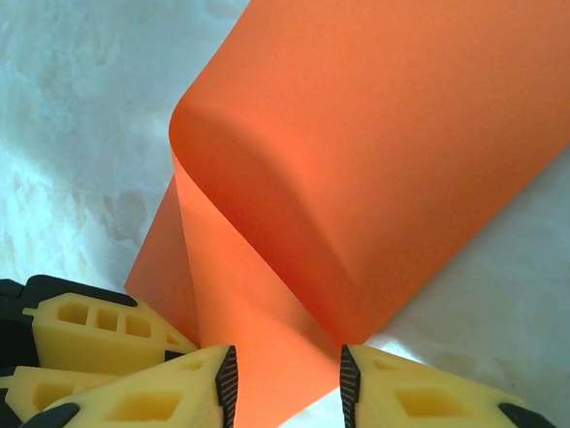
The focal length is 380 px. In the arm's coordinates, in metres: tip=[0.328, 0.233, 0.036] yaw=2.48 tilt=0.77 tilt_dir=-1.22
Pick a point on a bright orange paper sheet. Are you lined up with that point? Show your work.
Bright orange paper sheet: pixel (363, 122)
Where the gripper would land, going straight down: (335, 338)
Error right in the image: about 0.008 m
Error up in the image: about 0.060 m
Image right, in the arm's axes = (cos(yaw), sin(yaw)) = (cos(2.48), sin(2.48)) = (-0.789, 0.614)
Image up, in the arm's axes = (-sin(yaw), cos(yaw)) = (-0.614, -0.789)
Move = error right * image right + error up * image up = 0.008 * (-0.789, 0.614) + 0.060 * (-0.614, -0.789) = (-0.043, -0.042) m
New position = tip + move = (0.328, 0.233) + (-0.043, -0.042) = (0.285, 0.191) m
Distance to move = sqrt((-0.043)^2 + (-0.042)^2) = 0.060 m
Lined up (within 0.02 m)? 0.060 >= 0.02, so no
